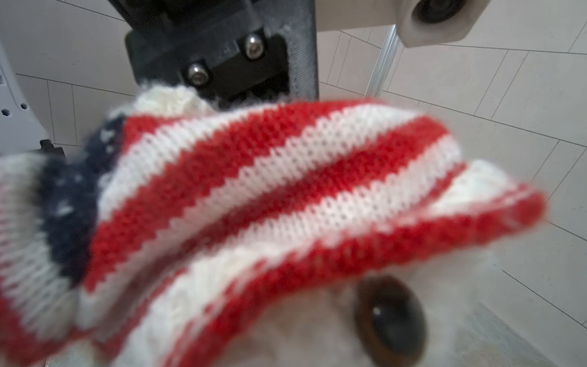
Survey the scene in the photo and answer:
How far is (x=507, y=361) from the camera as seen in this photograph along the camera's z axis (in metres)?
0.413

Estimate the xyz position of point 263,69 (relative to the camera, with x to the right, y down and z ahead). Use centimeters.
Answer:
(-1.2, -3.9, 9.5)

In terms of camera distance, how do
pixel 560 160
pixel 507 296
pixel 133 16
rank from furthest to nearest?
pixel 507 296 → pixel 560 160 → pixel 133 16

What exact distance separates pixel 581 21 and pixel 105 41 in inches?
34.55

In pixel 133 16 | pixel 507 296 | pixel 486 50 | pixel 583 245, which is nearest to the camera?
pixel 133 16

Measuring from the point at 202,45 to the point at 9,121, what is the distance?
296 millimetres

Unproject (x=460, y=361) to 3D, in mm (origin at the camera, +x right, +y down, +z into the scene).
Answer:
(258, 258, 385)

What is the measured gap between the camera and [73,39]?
48.1 cm

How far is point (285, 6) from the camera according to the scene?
87 mm

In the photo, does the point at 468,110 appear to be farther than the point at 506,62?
Yes

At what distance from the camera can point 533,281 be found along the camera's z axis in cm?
49.8

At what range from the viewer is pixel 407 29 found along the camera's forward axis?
0.387ft

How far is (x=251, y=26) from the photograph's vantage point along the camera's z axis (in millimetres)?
87

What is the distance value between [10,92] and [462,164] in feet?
1.249

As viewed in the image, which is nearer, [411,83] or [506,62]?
[506,62]

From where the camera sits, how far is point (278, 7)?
0.285ft

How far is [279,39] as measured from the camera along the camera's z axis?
88mm

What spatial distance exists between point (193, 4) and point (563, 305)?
27.33 inches

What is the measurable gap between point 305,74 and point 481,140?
0.654m

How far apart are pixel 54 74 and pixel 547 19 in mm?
953

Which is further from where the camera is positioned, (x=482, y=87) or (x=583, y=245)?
(x=482, y=87)

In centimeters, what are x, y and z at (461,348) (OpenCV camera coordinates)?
(27.7, 25.5, 41.0)

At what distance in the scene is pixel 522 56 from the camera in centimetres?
53.6
